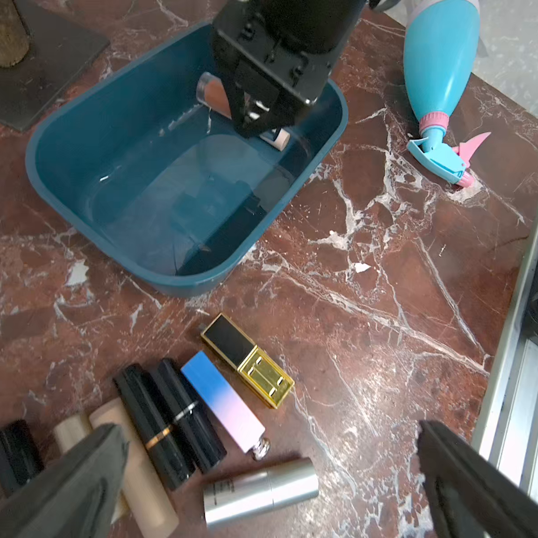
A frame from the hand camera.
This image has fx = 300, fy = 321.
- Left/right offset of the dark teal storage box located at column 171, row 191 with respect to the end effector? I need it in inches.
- left by 3.6 inches
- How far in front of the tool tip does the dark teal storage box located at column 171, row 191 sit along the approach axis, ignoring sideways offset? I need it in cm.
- 21.7 centimeters
